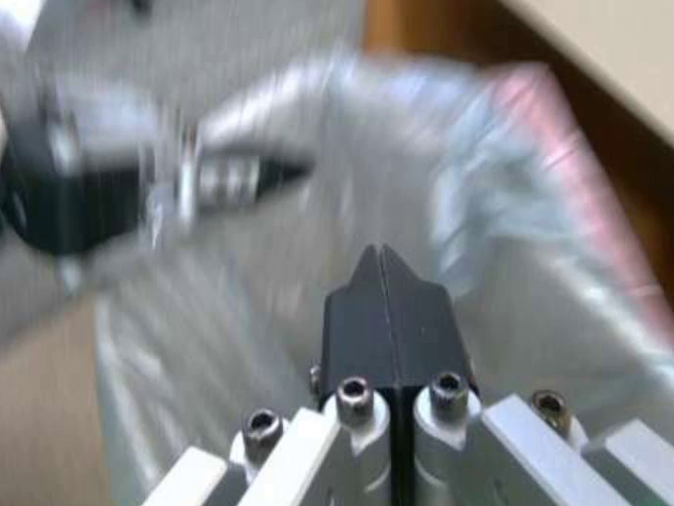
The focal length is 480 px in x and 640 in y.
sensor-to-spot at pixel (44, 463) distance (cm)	46.0
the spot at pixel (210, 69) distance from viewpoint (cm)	65.9
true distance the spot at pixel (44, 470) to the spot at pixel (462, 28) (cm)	61.2
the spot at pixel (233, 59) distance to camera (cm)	67.2
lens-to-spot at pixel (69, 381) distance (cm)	48.8
